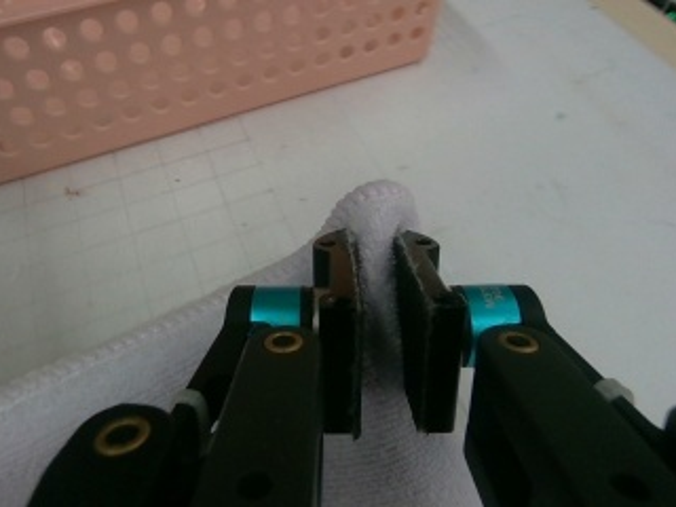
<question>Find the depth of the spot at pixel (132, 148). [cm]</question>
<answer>24.8</answer>
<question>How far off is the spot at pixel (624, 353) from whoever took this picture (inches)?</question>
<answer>7.5</answer>
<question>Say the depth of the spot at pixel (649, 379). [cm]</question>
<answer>18.6</answer>
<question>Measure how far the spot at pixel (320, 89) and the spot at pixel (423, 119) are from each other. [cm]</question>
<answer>6.5</answer>
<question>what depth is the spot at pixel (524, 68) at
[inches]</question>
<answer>11.4</answer>
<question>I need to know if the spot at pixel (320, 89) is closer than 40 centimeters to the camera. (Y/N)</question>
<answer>Y</answer>
